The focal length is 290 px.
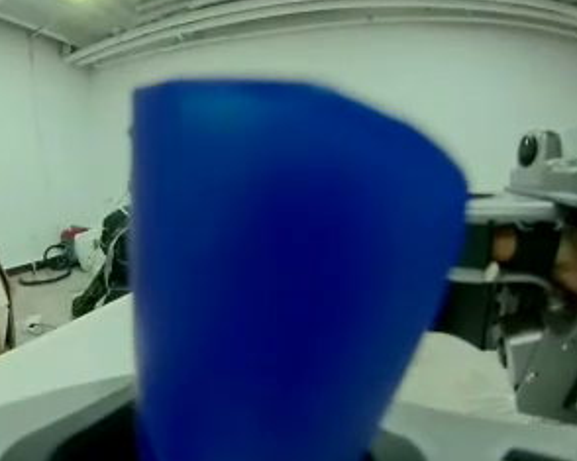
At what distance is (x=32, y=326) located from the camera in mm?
1506

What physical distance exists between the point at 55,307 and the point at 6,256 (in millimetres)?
1074

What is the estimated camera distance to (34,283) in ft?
6.92

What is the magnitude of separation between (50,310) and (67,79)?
2.73 m

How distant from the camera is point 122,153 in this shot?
3.02m

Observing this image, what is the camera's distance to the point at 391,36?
2.43m

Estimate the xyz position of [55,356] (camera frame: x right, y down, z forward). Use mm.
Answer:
(-579, 337, 575)

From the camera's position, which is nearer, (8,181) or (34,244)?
(8,181)

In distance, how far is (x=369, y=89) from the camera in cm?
254.3

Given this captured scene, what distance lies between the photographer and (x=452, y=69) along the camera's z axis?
2.40 metres

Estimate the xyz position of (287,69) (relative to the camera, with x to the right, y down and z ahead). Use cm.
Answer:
(4.2, -151.1, 262.3)

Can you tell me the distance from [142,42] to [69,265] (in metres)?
2.53

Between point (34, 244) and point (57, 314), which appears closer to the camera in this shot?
point (57, 314)

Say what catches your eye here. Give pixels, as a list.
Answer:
- bottle [273, 295]

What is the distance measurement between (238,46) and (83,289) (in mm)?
2805

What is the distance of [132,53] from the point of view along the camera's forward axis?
2770mm

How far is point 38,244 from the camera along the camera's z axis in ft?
8.10

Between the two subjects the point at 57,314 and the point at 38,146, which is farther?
the point at 38,146
